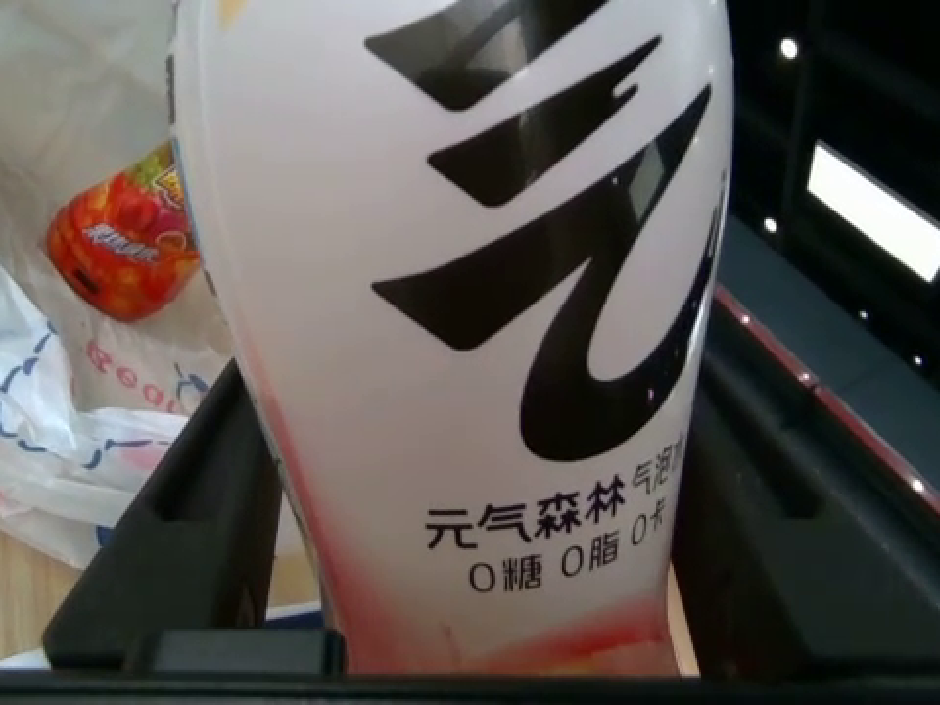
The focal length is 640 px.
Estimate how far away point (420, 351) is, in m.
0.06
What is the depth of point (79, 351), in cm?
27.5
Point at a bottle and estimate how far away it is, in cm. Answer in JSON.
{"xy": [455, 155], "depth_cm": 5.6}
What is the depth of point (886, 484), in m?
2.51
